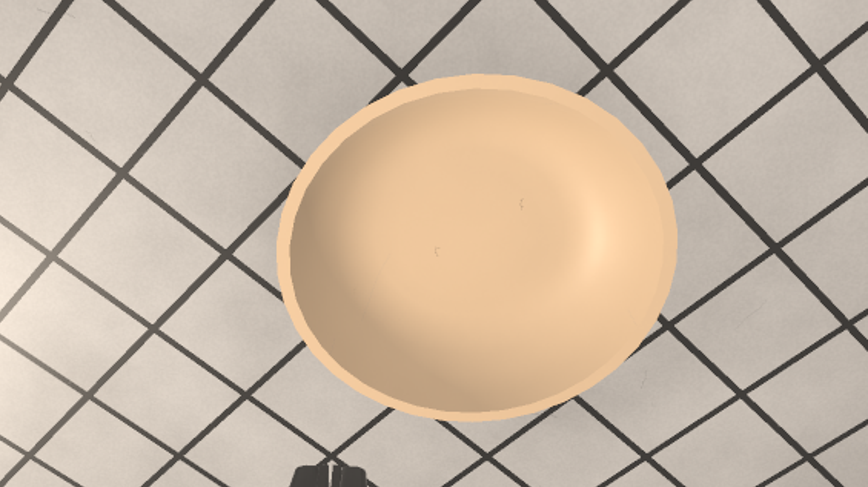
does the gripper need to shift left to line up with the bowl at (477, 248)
no
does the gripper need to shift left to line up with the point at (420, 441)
no
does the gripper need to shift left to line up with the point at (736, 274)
no
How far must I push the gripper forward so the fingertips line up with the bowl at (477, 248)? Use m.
about 0.066 m
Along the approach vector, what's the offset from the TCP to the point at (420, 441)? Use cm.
about 6.9 cm
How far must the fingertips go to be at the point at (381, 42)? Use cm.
about 9.2 cm
